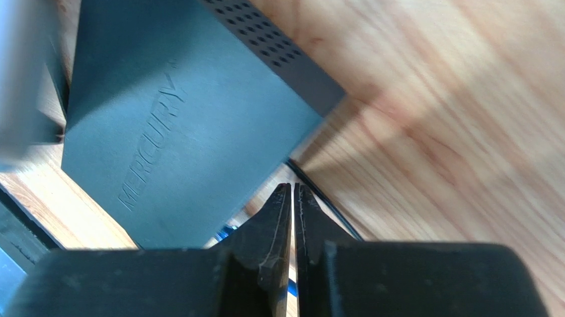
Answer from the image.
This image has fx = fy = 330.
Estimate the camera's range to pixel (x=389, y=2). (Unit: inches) ~3.9 in
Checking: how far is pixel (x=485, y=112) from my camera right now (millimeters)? ~102 mm
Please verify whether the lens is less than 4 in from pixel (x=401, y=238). no
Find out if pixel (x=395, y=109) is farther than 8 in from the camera no
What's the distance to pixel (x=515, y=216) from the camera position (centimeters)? ~11.3 cm
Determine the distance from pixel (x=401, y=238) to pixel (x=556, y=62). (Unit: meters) ~0.086 m
